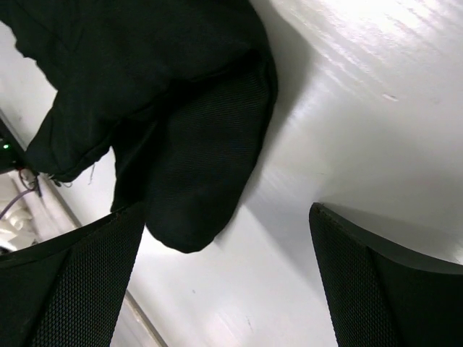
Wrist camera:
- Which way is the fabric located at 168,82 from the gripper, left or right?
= left
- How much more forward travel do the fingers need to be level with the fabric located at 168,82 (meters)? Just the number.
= 0.04
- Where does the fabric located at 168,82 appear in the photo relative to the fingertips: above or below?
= above
